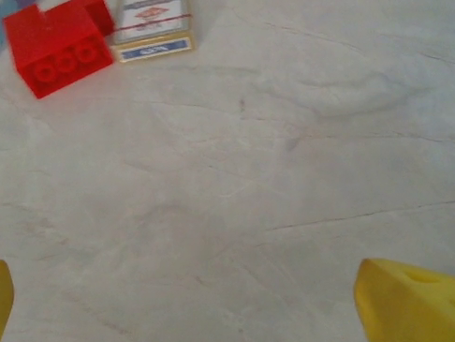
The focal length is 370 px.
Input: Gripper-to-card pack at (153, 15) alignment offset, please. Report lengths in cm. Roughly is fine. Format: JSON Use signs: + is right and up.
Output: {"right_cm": -2, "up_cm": 4}
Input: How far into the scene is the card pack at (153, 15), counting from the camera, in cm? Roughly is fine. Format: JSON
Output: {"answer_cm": 27}
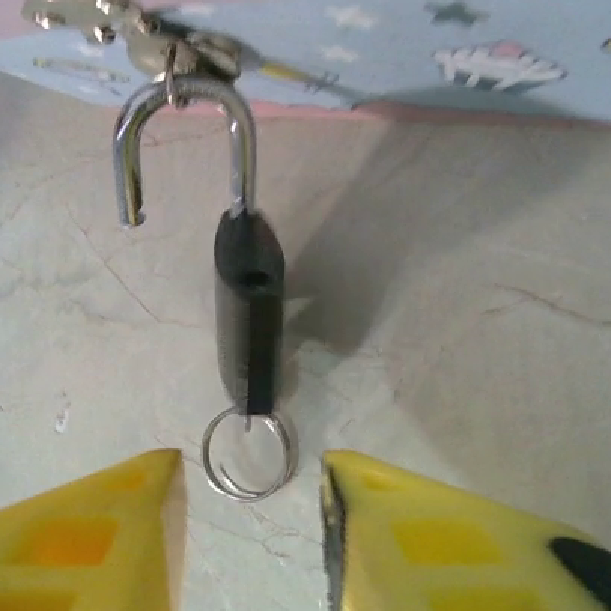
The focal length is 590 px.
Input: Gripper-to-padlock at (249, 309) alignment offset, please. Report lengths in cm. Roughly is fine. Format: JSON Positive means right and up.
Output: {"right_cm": 0, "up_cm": 2}
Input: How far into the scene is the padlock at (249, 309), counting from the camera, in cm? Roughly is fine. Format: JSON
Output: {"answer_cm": 10}
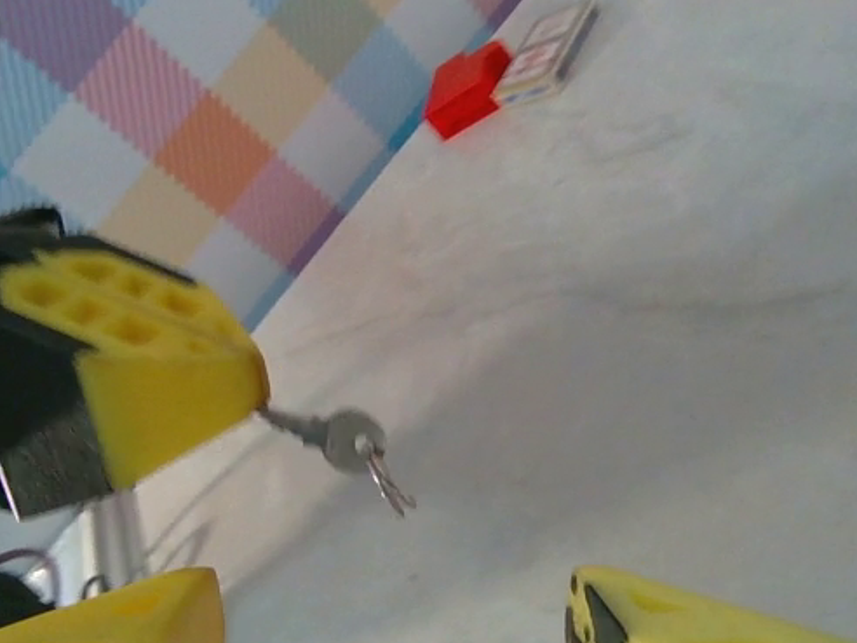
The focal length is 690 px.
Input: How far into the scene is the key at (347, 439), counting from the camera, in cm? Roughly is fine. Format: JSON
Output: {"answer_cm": 16}
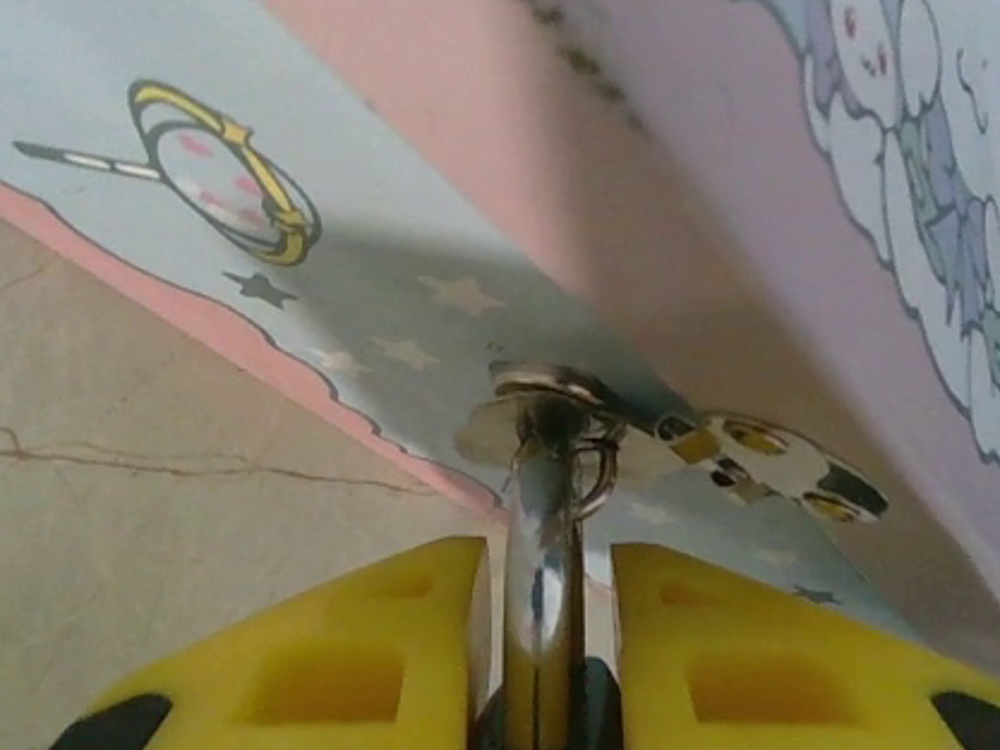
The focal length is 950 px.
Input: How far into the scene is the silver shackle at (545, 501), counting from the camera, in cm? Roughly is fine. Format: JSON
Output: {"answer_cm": 8}
